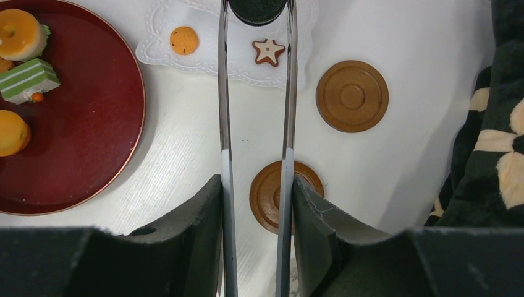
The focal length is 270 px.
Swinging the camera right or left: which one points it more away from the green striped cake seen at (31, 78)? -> right
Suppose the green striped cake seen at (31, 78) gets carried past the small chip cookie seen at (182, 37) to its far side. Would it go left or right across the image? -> right
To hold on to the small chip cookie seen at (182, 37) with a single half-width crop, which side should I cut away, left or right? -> right
